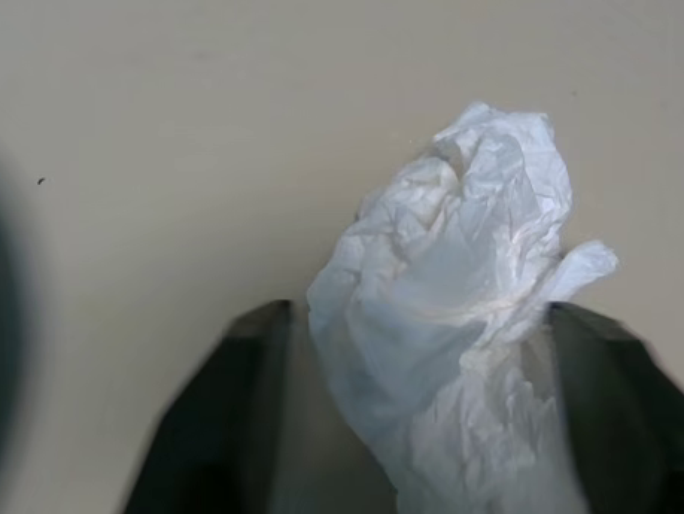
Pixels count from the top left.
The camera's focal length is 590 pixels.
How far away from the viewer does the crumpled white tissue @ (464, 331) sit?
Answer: about 107 millimeters
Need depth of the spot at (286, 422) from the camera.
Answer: about 128 millimeters
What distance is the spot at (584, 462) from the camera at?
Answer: about 91 millimeters
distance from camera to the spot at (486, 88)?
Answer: about 155 millimeters
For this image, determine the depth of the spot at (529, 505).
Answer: about 98 millimeters
